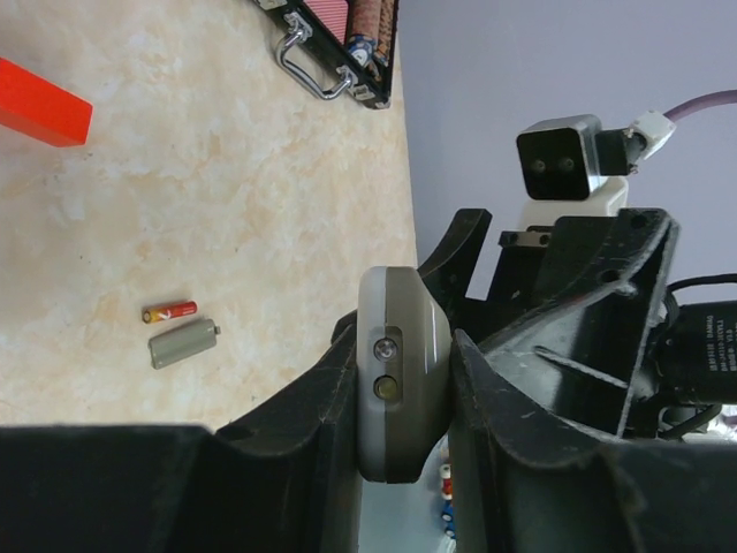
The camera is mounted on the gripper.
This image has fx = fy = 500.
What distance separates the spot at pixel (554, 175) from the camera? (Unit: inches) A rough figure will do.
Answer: 10 in
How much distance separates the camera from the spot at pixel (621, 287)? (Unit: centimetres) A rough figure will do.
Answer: 20 cm
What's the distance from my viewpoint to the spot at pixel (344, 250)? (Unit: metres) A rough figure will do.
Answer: 0.63 m
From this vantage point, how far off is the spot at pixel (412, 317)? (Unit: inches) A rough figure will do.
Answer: 4 in
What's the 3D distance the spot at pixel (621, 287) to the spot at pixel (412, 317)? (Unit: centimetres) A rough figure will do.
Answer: 13 cm
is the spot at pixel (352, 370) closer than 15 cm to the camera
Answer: yes
